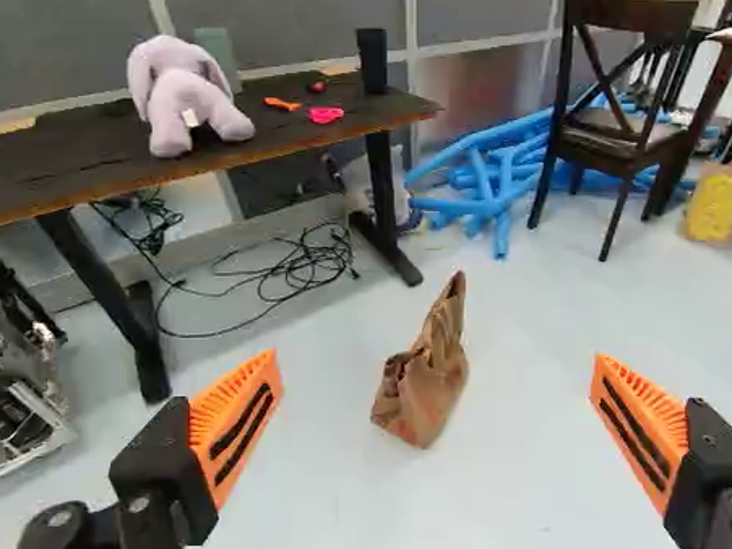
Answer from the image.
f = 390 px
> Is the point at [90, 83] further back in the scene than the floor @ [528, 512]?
Yes.
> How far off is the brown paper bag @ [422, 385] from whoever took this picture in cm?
About 90.8 cm.
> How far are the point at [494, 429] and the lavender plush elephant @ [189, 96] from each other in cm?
About 109.5 cm.
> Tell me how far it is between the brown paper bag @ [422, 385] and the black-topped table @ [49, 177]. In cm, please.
About 91.5 cm.
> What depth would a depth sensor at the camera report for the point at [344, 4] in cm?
About 138.8 cm.
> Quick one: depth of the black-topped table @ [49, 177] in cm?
About 92.7 cm.
